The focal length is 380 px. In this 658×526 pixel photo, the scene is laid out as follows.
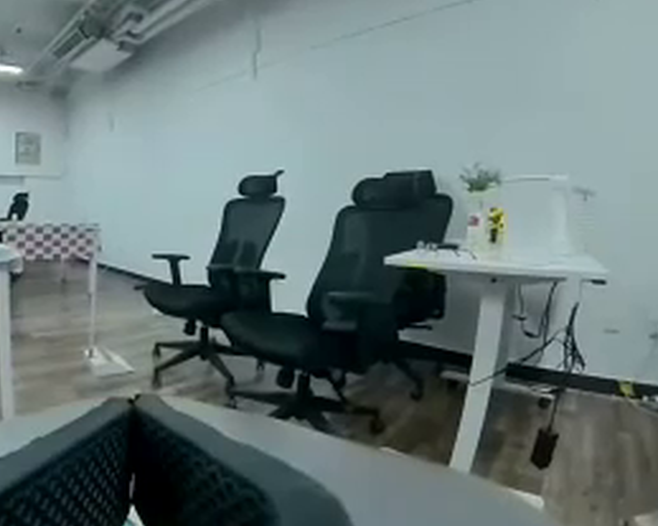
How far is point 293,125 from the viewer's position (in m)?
2.993

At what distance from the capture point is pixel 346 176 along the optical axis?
283.2cm

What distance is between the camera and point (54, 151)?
4850 mm

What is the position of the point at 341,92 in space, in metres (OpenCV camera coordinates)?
(0.156, -1.206, 2.768)

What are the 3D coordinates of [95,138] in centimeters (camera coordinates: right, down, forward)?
(-322.6, -181.0, 461.1)

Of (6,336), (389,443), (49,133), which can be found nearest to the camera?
(6,336)

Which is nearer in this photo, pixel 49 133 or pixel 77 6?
pixel 77 6

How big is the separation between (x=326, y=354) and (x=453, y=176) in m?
1.589

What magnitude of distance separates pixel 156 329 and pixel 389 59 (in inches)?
99.30

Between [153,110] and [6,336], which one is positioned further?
[153,110]

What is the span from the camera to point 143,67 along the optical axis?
12.859 ft

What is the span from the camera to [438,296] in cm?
218.0

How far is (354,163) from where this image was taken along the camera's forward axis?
9.162 feet

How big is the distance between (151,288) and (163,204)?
7.140 ft

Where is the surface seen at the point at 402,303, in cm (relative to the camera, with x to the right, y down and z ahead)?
(35.1, 19.2, 198.9)

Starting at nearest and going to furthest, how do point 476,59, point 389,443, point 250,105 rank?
point 389,443 < point 476,59 < point 250,105

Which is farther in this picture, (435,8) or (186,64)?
(186,64)

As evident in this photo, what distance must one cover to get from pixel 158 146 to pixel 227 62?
1289 millimetres

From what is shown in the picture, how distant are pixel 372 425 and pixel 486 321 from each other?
753mm

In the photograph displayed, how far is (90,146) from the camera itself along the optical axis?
4703mm

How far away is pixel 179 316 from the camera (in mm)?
1807

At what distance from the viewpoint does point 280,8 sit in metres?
2.915

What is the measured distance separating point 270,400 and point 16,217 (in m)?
3.953
